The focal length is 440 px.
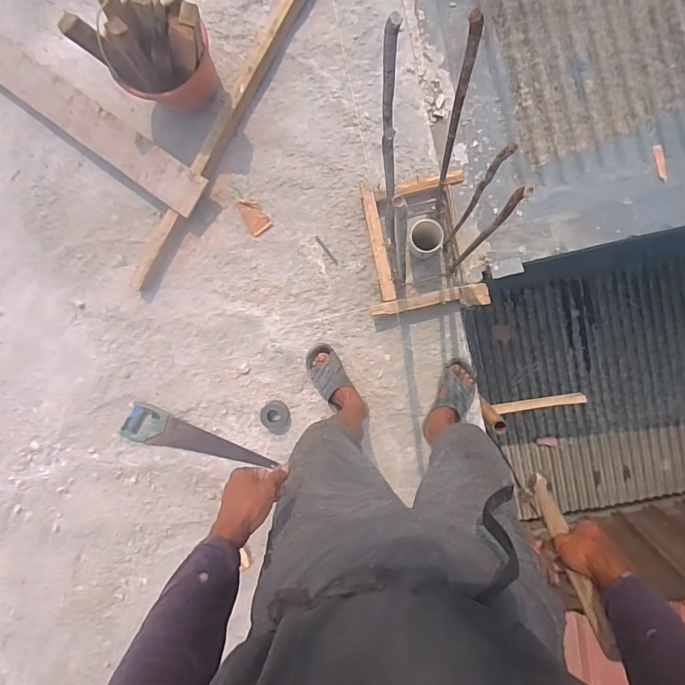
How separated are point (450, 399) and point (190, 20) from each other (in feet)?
4.20

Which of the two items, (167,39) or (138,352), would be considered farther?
(138,352)

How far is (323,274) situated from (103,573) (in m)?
1.48

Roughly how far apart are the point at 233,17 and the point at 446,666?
174.2cm

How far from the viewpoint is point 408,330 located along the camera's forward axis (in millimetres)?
1457

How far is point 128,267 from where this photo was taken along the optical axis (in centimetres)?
152.6

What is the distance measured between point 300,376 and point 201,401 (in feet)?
1.18

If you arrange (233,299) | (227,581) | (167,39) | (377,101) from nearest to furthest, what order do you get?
1. (227,581)
2. (167,39)
3. (377,101)
4. (233,299)

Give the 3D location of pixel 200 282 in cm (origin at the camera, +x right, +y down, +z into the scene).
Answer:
(-48.0, -20.9, 152.2)

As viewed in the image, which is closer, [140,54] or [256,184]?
[140,54]

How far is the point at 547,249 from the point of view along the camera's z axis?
5.211ft

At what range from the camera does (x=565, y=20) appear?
66.47 inches

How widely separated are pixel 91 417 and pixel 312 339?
34.02 inches

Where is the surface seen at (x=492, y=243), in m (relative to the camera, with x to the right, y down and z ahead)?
(0.568, -0.375, 1.614)

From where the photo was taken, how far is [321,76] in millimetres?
1398

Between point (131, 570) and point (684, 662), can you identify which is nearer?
point (684, 662)

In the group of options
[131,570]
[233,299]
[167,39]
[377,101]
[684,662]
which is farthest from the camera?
[131,570]

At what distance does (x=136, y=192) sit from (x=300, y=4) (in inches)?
31.89

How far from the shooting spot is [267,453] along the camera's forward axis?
1.59m

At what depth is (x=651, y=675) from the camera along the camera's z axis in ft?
1.38

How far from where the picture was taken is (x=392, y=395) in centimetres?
148.6

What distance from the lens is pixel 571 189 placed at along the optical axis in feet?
5.37

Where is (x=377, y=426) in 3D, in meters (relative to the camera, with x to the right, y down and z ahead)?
(0.122, 0.282, 1.498)
